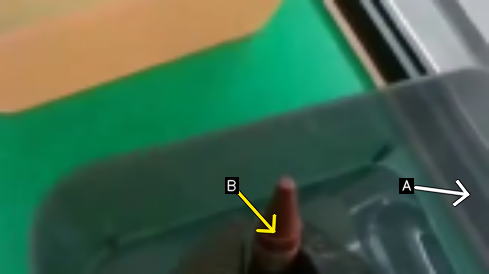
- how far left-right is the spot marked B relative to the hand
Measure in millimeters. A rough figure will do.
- Left: 2 mm
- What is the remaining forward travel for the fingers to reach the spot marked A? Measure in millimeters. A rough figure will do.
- 117 mm
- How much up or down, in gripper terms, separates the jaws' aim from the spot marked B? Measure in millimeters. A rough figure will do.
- Up: 13 mm
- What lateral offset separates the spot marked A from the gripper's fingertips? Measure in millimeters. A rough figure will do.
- Right: 106 mm
